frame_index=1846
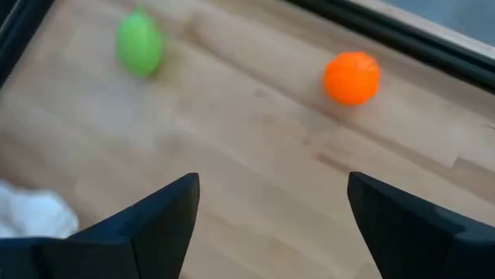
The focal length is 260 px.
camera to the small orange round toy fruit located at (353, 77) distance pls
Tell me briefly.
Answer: That's 23.8 cm.
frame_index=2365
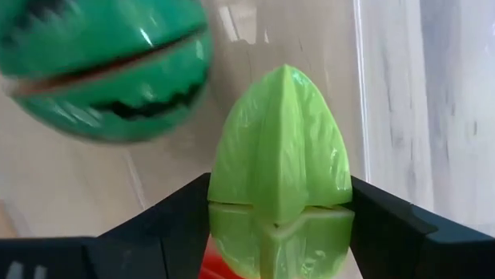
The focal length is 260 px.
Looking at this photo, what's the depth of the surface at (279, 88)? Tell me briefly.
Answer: The camera is 8.0 cm from the surface at (279, 88).
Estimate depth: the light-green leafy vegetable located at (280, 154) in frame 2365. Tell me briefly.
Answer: Roughly 7.6 cm from the viewpoint.
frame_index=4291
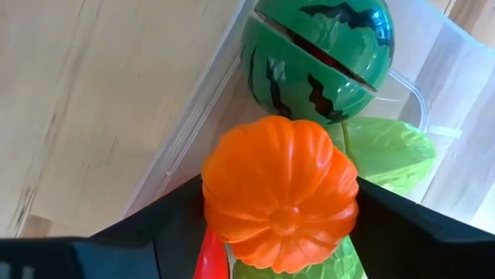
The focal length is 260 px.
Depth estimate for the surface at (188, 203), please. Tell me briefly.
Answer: It's roughly 7.8 cm from the lens.
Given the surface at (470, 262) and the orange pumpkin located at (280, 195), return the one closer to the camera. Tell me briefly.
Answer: I'd say the surface at (470, 262).
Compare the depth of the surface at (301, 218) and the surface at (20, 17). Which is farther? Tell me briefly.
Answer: Probably the surface at (20, 17).
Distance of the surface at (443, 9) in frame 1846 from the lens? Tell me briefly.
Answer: Around 26.4 cm.
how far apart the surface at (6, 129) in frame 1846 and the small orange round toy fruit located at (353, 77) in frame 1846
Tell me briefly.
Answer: 42.7 cm
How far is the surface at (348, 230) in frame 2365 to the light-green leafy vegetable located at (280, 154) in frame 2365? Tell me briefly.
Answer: They're about 3.8 cm apart.
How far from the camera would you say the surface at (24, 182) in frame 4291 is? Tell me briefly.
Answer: 13.3 cm or so.
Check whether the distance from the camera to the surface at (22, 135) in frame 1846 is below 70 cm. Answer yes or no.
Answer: Yes
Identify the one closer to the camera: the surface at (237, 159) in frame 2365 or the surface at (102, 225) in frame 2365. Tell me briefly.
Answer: The nearer one is the surface at (237, 159) in frame 2365.
